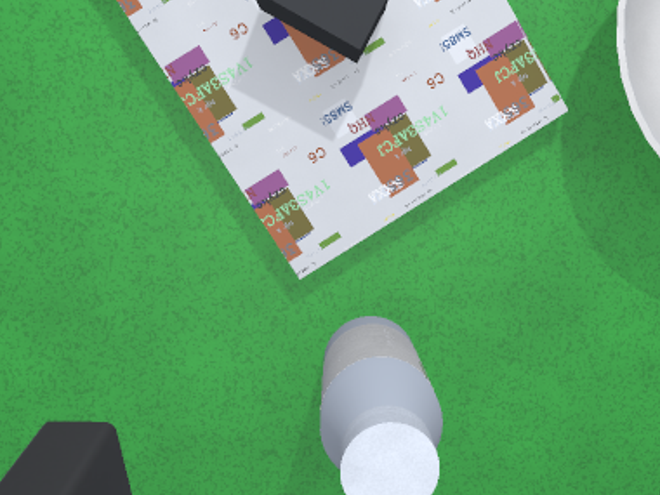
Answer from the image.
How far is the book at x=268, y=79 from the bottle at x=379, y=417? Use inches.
Roughly 5.9 inches
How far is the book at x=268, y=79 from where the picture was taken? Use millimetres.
Roughly 255 millimetres
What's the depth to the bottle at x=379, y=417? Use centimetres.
Roughly 18.0 centimetres
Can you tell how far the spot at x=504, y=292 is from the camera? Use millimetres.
Roughly 276 millimetres
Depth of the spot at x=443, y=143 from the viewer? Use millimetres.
Roughly 257 millimetres
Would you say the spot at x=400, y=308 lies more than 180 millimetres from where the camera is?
Yes
